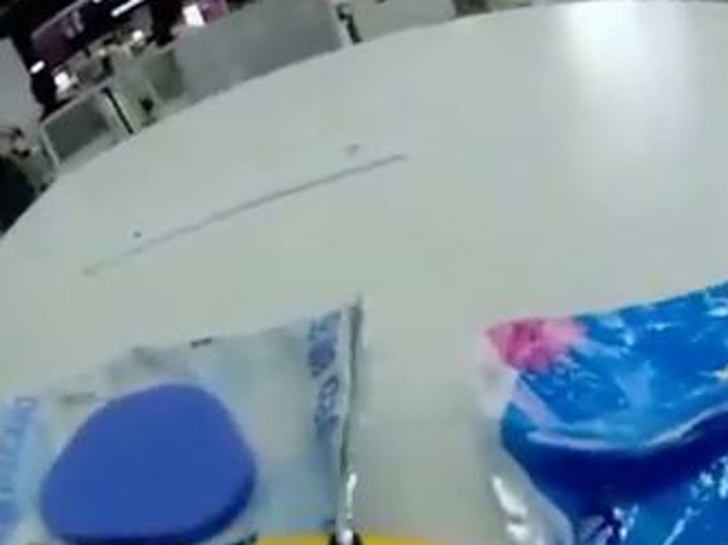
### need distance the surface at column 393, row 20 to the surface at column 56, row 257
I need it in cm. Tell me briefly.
Best guess: 278.9 cm.

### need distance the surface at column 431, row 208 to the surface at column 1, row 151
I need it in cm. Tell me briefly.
Best guess: 370.2 cm.

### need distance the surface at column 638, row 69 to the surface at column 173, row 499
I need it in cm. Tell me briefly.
Best guess: 50.8 cm.

